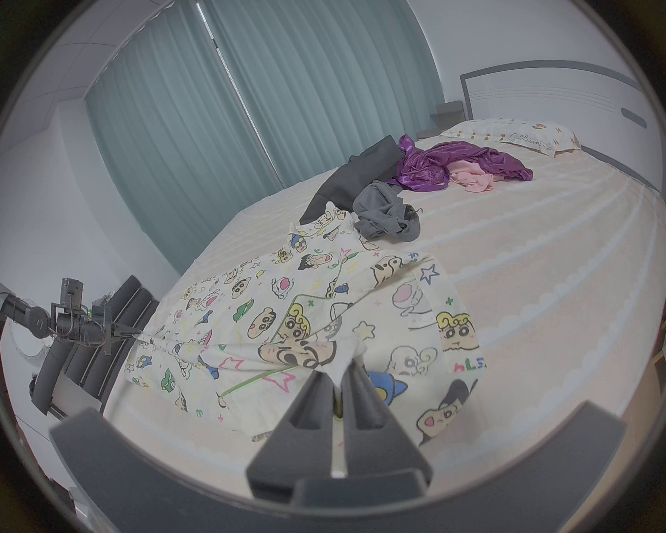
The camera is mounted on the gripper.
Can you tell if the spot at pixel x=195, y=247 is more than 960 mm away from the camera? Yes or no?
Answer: Yes.
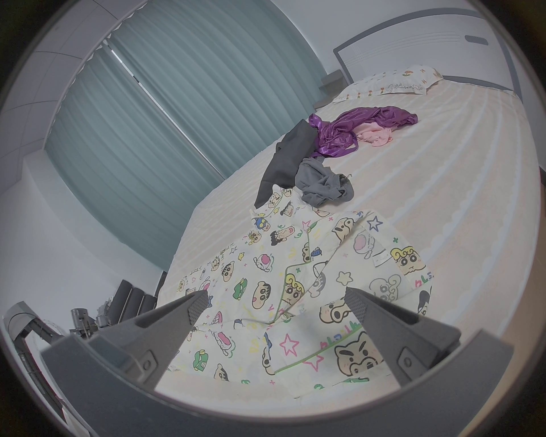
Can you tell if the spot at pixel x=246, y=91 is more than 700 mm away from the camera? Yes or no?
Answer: Yes.
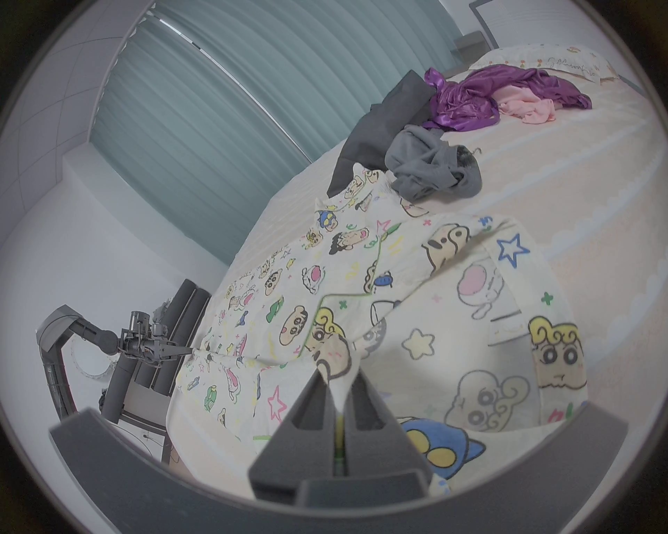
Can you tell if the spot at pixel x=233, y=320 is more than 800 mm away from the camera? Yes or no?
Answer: No.
